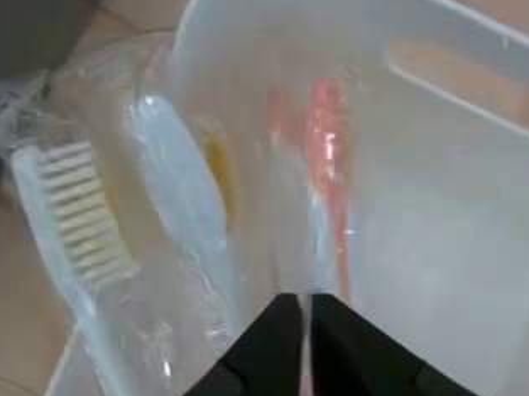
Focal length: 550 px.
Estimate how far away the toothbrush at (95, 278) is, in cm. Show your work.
True span ≈ 1.5 cm
Edges: (60, 291), (135, 264)
Span in the image = √((135 - 60)² + (291 - 264)²) = 80 px
Distance from the camera = focal length · true span / span in the image = 550 · 1.5 / 80 = 10.3 cm
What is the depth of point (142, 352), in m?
0.115
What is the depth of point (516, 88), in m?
0.189
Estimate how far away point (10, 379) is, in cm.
17.1
